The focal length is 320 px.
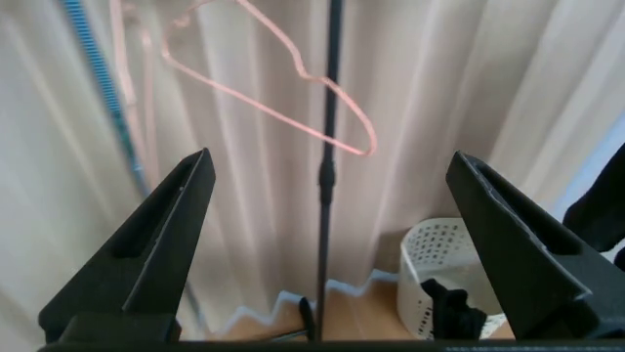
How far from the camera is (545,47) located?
78.2cm

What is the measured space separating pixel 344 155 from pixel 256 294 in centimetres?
59.4

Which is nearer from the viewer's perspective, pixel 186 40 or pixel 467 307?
pixel 186 40

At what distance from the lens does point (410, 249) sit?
1220 mm

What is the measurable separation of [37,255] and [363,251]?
37.18 inches

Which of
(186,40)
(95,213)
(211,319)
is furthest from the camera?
(211,319)

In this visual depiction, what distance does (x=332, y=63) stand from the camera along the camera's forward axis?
462 millimetres

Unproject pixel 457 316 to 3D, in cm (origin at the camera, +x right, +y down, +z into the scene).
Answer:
(41.1, 39.6, 89.4)

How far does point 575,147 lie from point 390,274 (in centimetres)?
80.7

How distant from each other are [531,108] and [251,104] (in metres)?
0.779

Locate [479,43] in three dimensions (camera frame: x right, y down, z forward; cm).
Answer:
(38.7, -30.3, 73.1)

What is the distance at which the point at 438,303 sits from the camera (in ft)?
2.953

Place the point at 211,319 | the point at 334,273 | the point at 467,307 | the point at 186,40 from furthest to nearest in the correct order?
1. the point at 334,273
2. the point at 211,319
3. the point at 467,307
4. the point at 186,40

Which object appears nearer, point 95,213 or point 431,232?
point 95,213

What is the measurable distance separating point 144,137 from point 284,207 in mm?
433

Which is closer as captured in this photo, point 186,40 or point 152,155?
point 186,40

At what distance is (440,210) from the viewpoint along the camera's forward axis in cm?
113.1

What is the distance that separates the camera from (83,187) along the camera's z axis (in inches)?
28.62

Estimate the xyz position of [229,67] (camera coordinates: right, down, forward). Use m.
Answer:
(-0.156, -0.207, 0.615)

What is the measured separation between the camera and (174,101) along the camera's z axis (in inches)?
24.94

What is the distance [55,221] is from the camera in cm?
71.6

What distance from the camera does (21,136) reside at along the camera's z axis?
60.0cm

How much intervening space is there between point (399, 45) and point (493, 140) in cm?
48.0
